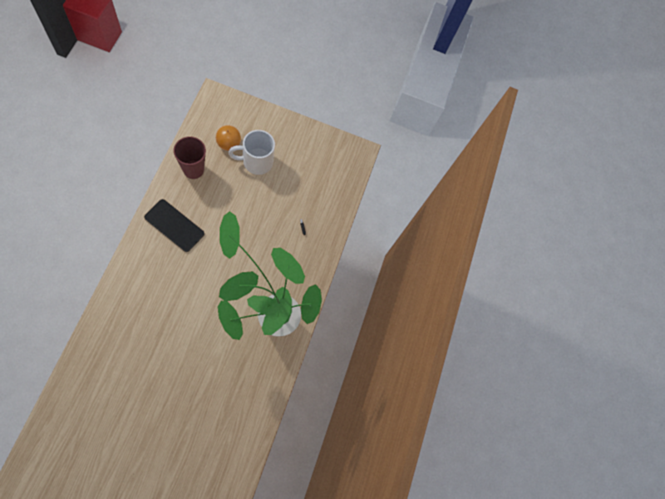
In terms of distance to the camera, between the phone at [174, 225] and the surface at [316, 287] the larger belongs to the phone at [174, 225].
The picture puts the mug at [258, 148] at a depth of 1.52 meters.
Of the surface at [317, 306] and the surface at [148, 224], the one sitting further away is the surface at [148, 224].
The surface at [327, 313] sits 2.22 meters from the camera.
The distance between the lens and the surface at [195, 144] is 1.41 meters.
The cup at [190, 155] has a depth from the camera of 1.45 meters.
